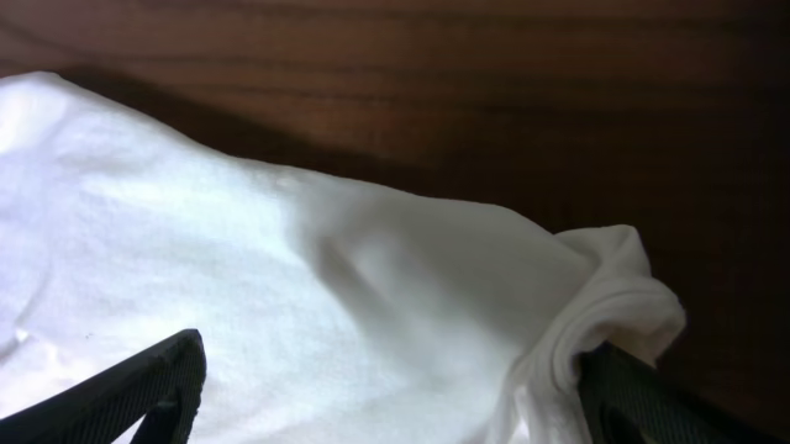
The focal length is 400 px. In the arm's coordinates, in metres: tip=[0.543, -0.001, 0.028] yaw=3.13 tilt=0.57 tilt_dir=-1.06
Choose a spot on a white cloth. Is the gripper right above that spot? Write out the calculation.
White cloth: at (396, 310)
Going straight down, the gripper lands at: (415, 344)
Gap right in the image ≈ -0.006 m
Gap up in the image ≈ 0.010 m
Image right, in the arm's axes = (cos(yaw), sin(yaw)) = (cos(3.13), sin(3.13)) = (-1.000, 0.012)
Image up, in the arm's axes = (-sin(yaw), cos(yaw)) = (-0.012, -1.000)
Move = gap right · image right + gap up · image up = -0.006 · (-1.000, 0.012) + 0.010 · (-0.012, -1.000) = (0.006, -0.010) m
Goal = tip + move = (0.543, -0.001) + (0.006, -0.010) = (0.549, -0.011) m
Distance to move = √(0.006² + (-0.010)²) = 0.012 m
Lined up (within 0.02 m)? 0.012 < 0.02, so yes
